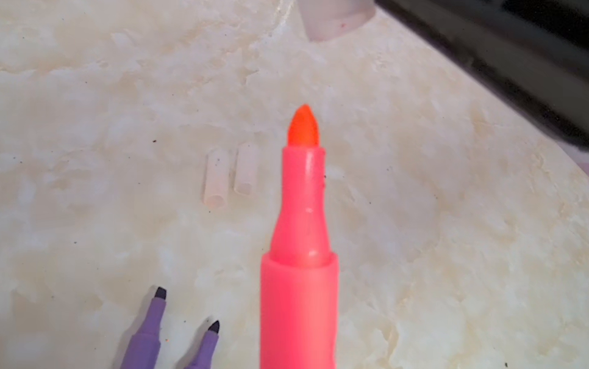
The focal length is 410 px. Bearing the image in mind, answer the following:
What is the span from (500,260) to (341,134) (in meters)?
0.18

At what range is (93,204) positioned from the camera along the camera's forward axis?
0.24 metres

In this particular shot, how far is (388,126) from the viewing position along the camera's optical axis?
1.331 feet

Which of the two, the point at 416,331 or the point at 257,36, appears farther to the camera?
the point at 257,36

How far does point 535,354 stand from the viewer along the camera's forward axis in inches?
12.67

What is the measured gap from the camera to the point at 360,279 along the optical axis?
290 millimetres

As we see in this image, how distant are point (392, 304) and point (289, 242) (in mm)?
238

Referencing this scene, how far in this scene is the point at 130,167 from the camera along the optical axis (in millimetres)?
262

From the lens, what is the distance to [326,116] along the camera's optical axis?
0.37m

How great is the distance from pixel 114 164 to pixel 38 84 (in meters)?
0.07

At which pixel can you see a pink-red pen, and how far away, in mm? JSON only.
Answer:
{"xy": [297, 306], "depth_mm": 71}

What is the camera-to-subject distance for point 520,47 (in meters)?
0.06

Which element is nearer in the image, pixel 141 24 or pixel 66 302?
pixel 66 302

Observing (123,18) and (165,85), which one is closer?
(165,85)

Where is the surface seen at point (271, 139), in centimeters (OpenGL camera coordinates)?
(-1.9, 3.3, -32.9)

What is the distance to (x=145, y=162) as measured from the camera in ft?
0.88

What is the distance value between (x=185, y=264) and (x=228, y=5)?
265 millimetres

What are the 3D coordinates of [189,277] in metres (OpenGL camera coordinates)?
(-0.061, -0.051, -0.239)
